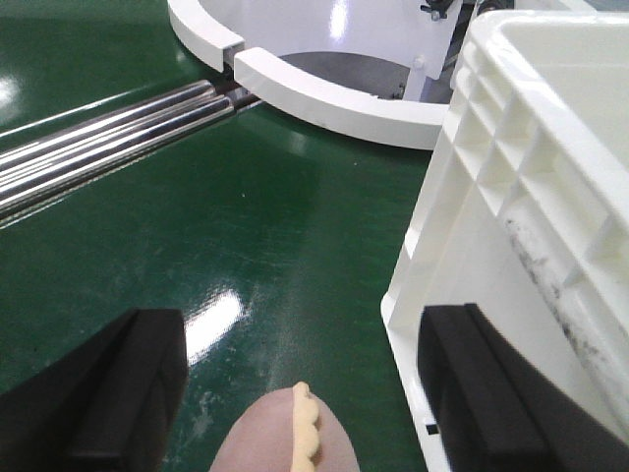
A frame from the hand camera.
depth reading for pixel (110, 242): 40.3 centimeters
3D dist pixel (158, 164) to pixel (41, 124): 14.1 centimeters
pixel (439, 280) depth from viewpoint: 29.2 centimeters
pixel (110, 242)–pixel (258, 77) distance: 24.1 centimeters
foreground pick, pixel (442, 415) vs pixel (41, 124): Pixel (442, 415)
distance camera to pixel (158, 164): 47.5 centimeters
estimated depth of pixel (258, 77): 53.0 centimeters
